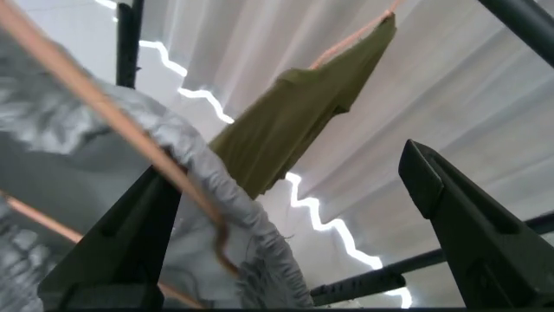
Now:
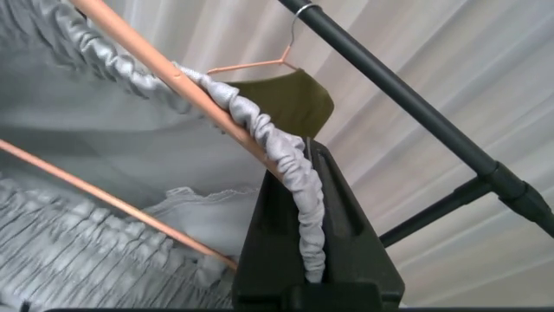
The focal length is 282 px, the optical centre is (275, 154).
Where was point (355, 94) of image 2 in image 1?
[434, 64]
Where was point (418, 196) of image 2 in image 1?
[496, 185]
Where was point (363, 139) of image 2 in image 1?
[436, 117]
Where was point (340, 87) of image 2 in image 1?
[416, 55]
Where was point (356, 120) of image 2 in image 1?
[431, 93]
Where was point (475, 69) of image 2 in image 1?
out of view
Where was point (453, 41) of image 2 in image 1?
out of view
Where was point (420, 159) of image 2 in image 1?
[506, 143]
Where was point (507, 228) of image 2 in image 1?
out of view
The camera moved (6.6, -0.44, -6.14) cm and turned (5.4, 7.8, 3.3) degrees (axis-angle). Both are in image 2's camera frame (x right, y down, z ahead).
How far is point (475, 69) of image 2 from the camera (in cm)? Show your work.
Match in image 1: out of view, so can't triangulate
Depth ≈ 77.9 cm
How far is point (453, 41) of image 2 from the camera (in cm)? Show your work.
Match in image 1: out of view, so can't triangulate
Depth ≈ 77.0 cm
